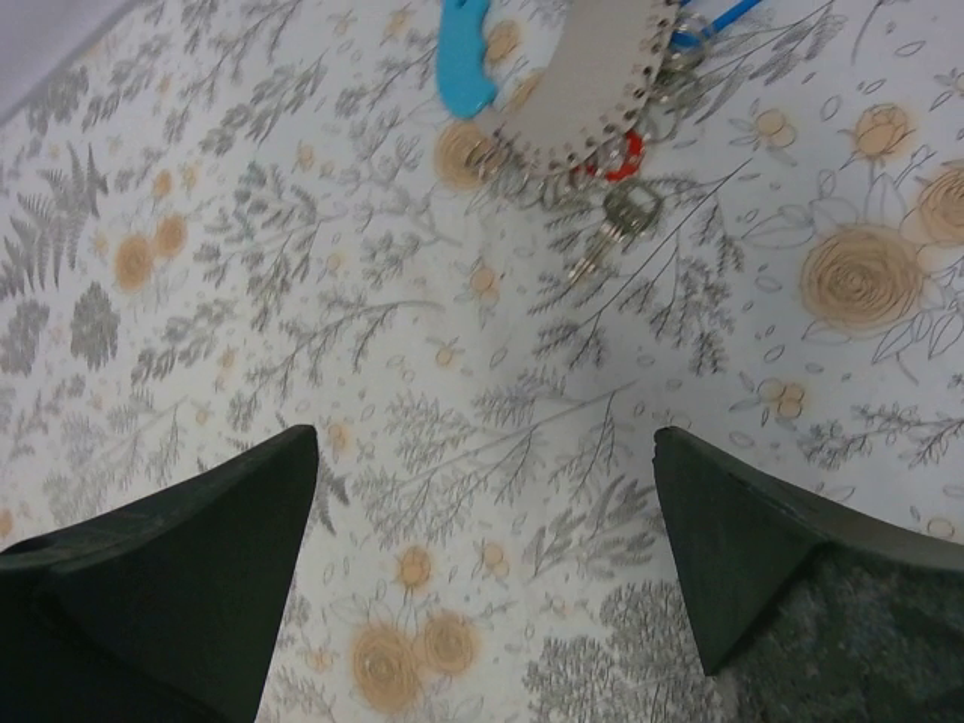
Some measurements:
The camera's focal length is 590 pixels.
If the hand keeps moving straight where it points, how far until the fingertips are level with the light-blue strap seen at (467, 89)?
Close to 0.211 meters.
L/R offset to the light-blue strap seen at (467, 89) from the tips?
For the light-blue strap seen at (467, 89): 0.010 meters to the left.
